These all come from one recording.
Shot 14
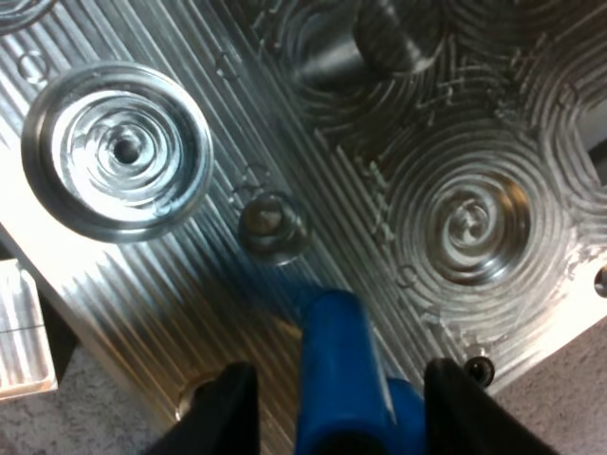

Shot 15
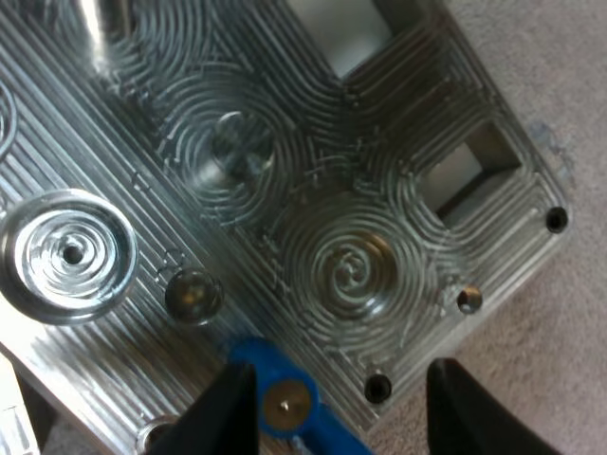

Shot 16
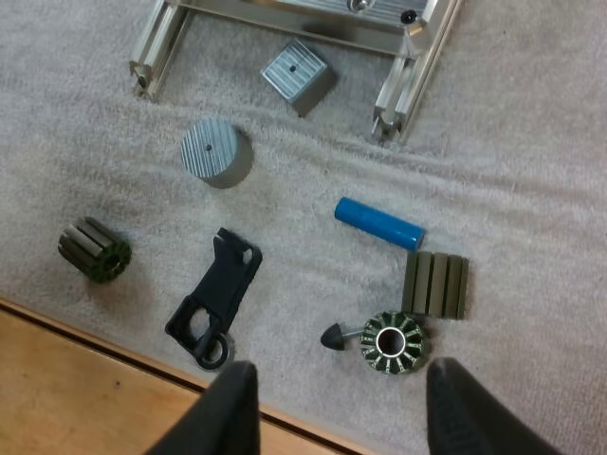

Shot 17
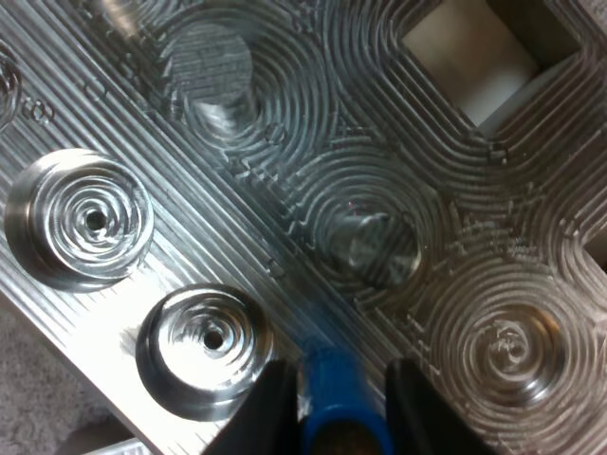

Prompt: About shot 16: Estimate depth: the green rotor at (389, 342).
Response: Approximately 36.8 centimetres

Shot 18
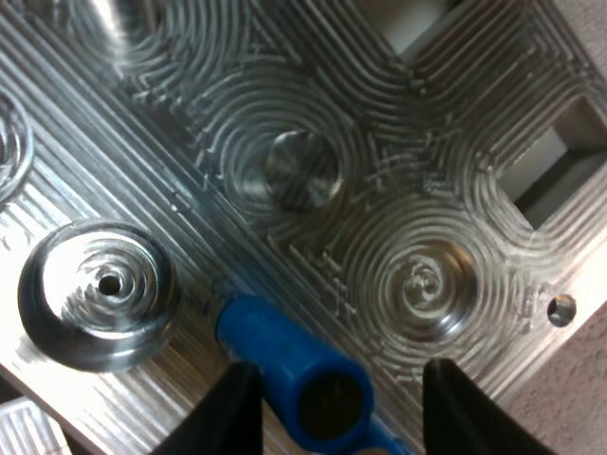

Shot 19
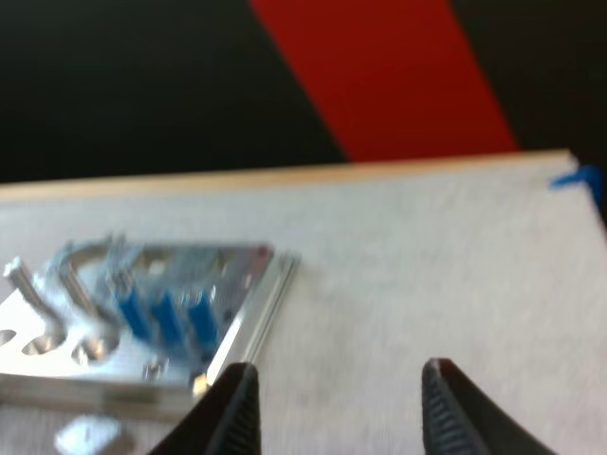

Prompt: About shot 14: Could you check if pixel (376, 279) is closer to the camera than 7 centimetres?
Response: Nope

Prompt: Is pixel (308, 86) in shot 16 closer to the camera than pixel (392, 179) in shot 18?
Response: Nope

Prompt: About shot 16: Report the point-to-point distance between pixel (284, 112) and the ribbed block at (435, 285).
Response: Approximately 19.0 centimetres

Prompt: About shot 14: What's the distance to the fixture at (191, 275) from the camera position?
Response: Approximately 14.1 centimetres

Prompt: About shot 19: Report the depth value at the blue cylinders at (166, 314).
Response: Approximately 44.8 centimetres

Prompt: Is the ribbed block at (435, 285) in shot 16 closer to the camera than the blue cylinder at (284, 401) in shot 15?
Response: Nope

